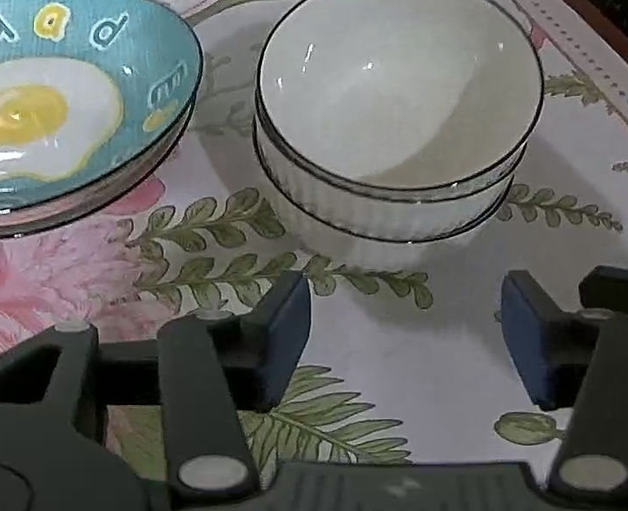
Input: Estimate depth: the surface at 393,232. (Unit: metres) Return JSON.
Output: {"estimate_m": 0.251}
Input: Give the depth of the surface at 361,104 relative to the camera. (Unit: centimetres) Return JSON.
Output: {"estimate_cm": 27.5}
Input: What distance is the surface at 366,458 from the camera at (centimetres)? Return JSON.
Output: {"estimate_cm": 25.8}
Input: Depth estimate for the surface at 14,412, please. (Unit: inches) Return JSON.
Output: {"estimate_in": 2.9}
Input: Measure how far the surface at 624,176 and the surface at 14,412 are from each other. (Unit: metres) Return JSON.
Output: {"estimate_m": 0.379}
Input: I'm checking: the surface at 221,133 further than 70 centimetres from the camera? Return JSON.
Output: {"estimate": false}
